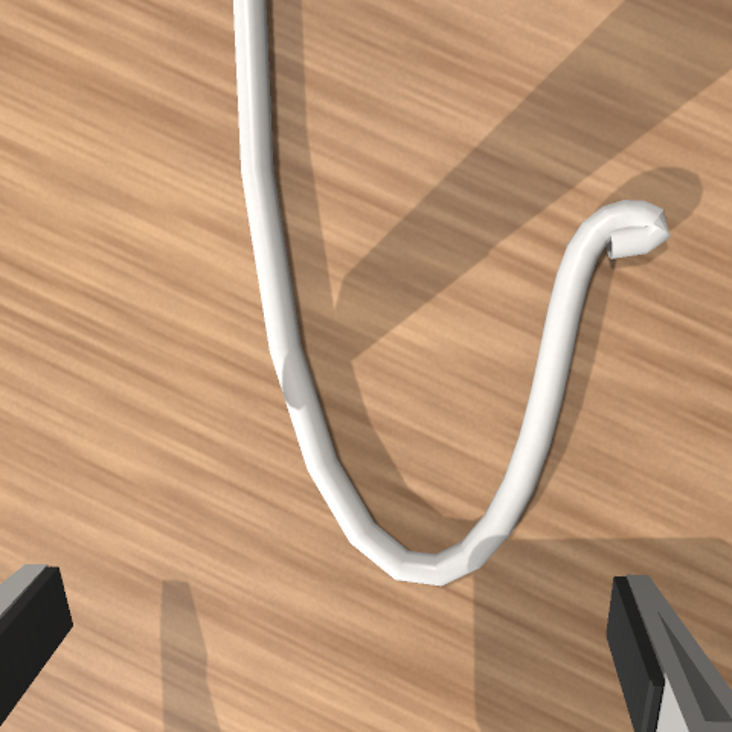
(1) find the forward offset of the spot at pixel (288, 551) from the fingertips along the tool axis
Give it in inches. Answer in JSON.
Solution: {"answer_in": 1.0}
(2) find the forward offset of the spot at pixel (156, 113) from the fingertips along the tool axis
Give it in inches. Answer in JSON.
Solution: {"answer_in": 2.1}
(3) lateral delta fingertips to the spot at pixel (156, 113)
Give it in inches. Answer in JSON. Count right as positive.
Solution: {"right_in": -1.5}
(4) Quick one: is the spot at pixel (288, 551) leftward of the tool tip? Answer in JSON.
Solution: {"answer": true}
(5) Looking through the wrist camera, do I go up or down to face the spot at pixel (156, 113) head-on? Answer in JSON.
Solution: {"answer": "up"}
